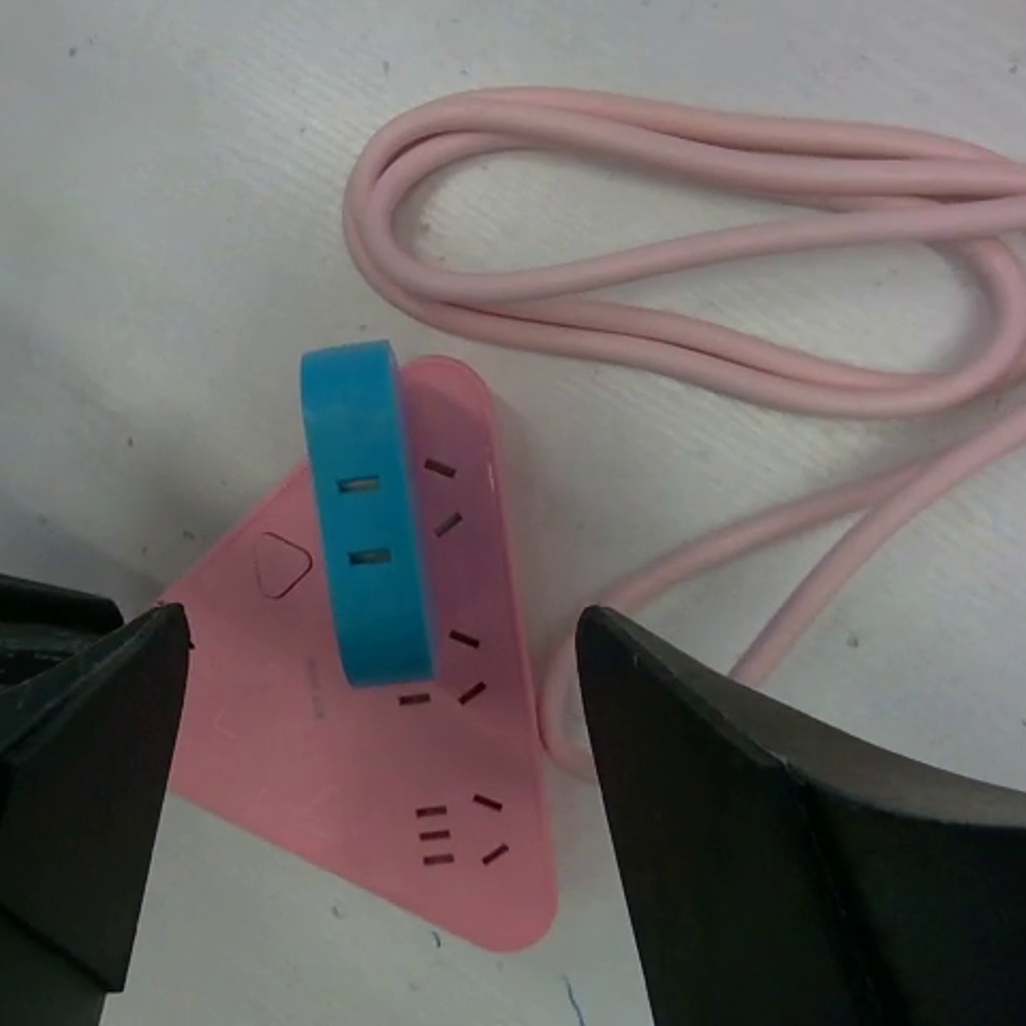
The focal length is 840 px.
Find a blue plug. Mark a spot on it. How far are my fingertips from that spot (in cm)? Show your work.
Where the fingertips would meet: at (381, 627), depth ≈ 14.9 cm
Blue plug: at (368, 514), depth ≈ 14.3 cm
Ahead = object depth − fingertip depth = 14.3 − 14.9 = -0.6 cm
Right of the fingertips ≈ -0.2 cm
Down from the fingertips ≈ -2.0 cm
Distance = √(ahead² + right² + down²) = √((-0.6)² + (-0.2)² + (-2.0)²) = 2.1 cm
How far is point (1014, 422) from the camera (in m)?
0.192
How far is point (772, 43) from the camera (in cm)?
19.8
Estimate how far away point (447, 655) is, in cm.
19.7
